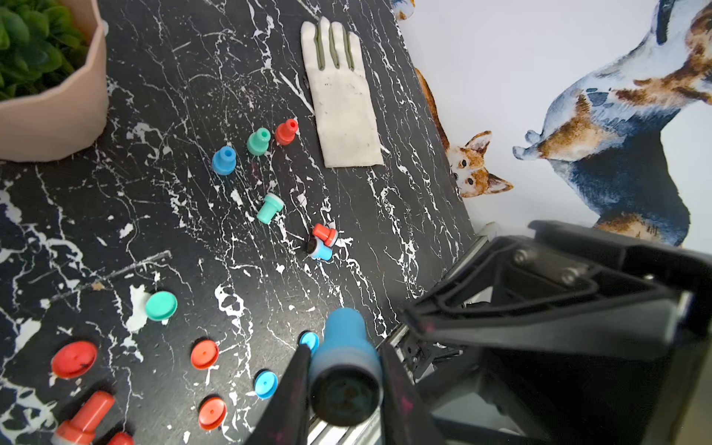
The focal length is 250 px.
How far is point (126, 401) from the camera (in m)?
0.230
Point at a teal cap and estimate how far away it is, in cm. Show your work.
Pixel: (161, 305)
Edge pixels: (157, 292), (165, 319)
Apparent size = sqrt((165 - 157)^2 + (319 - 292)^2) = 28 px
True size: about 2.7 cm
Distance from the camera = focal length * true size / apparent size = 250 * 2.7 / 28 = 24.1 cm
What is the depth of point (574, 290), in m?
0.096
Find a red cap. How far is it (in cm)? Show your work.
Pixel: (287, 128)
Edge pixels: (275, 140), (298, 125)
Apparent size = sqrt((298 - 275)^2 + (140 - 125)^2) = 27 px
True size: about 3.8 cm
Distance from the camera = focal length * true size / apparent size = 250 * 3.8 / 27 = 35.2 cm
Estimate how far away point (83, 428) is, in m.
0.199
